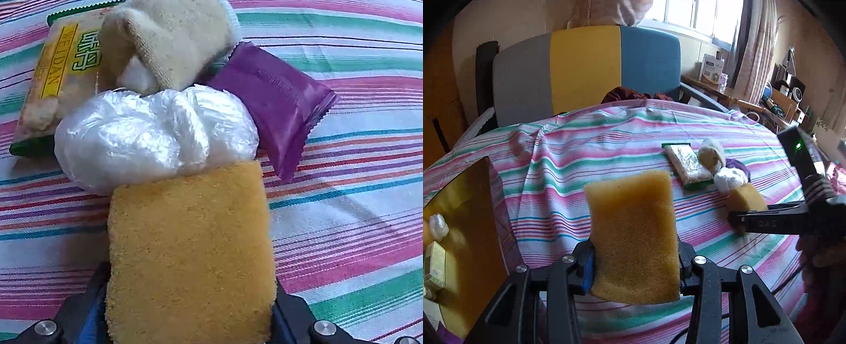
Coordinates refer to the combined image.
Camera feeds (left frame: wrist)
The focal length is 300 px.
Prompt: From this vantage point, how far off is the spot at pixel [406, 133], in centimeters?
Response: It's about 15.6 centimeters away.

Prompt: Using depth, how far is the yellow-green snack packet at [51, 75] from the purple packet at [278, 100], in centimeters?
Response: Close to 11.5 centimeters.

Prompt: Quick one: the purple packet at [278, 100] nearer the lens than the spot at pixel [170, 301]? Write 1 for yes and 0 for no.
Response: 0

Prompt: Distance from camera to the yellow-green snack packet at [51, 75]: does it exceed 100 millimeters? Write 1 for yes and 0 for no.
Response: 1

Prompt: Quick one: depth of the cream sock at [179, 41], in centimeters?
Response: I'd estimate 13.2 centimeters.

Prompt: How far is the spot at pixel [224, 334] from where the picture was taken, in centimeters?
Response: It's 8.3 centimeters away.

